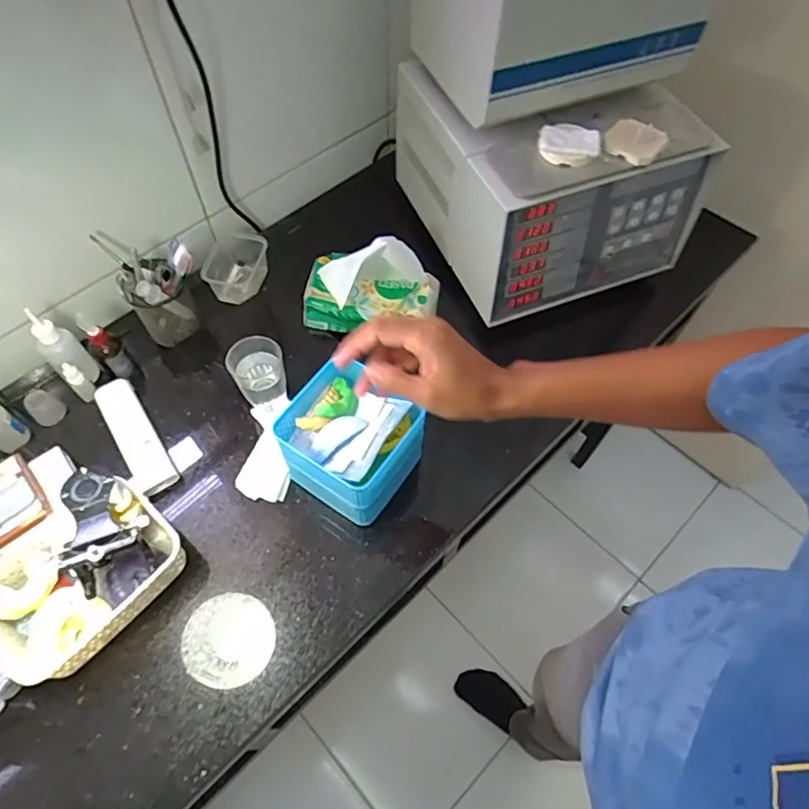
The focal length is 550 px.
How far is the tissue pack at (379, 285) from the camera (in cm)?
77.9
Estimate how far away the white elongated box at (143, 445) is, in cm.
71.4
